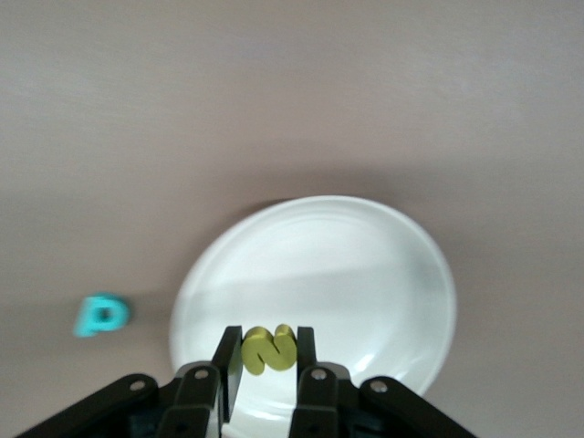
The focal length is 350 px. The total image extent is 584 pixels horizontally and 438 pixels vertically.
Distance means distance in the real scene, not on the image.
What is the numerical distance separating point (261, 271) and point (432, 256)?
12.1 cm

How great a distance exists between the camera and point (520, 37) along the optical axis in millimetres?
244

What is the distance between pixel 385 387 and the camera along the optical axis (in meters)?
0.108

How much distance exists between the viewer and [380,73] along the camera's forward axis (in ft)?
0.771

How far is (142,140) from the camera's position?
0.221 meters

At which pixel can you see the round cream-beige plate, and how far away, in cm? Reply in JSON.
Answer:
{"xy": [365, 273], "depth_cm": 26.1}

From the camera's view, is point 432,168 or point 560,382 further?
point 560,382

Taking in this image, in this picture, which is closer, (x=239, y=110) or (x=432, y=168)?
(x=239, y=110)

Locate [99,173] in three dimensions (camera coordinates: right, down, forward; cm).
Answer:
(-12.3, -3.0, 22.2)

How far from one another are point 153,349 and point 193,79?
0.619 ft

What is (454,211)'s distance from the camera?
26.7 centimetres

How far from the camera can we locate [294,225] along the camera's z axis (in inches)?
9.53

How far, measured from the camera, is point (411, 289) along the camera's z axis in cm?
26.7

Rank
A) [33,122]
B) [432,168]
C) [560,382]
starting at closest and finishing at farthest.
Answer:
[33,122]
[432,168]
[560,382]

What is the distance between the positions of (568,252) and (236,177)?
27.9 cm

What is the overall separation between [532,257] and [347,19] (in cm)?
23.6

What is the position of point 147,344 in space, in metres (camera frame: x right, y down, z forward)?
(-0.106, 0.089, 0.253)

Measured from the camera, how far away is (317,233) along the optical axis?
0.247 m
